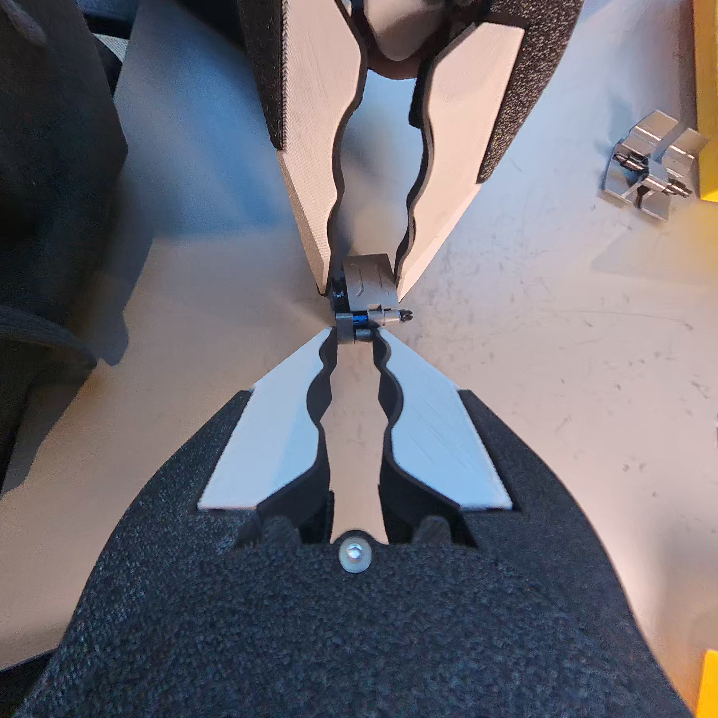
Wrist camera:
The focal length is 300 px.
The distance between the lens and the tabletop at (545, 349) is 0.20 metres.
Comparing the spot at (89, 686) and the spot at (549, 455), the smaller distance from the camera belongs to the spot at (89, 686).
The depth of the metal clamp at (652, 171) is 0.21 metres.
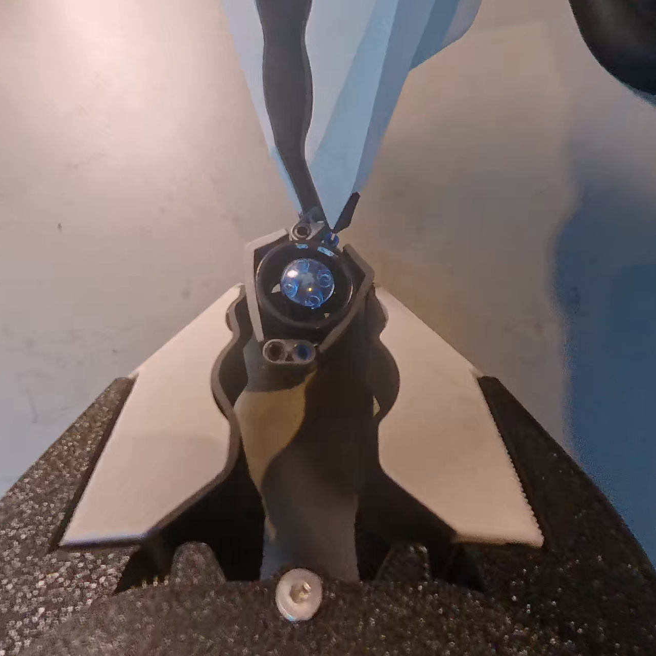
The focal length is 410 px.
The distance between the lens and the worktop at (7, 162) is 0.15 metres.
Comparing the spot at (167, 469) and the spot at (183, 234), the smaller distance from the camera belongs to the spot at (167, 469).
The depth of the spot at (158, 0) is 0.18 metres.
